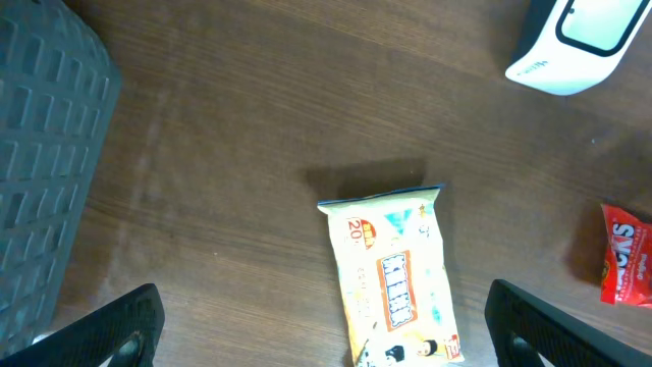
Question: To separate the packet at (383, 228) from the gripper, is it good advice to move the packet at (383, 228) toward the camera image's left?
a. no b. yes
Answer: a

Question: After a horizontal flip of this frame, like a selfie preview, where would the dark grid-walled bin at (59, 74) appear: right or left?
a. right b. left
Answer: a

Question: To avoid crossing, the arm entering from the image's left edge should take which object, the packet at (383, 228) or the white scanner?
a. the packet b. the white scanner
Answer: a

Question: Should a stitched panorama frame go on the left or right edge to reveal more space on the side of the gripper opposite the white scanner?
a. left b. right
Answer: a

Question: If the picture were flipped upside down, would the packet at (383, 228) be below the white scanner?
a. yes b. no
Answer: b

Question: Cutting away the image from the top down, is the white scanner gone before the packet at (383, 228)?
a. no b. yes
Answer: b

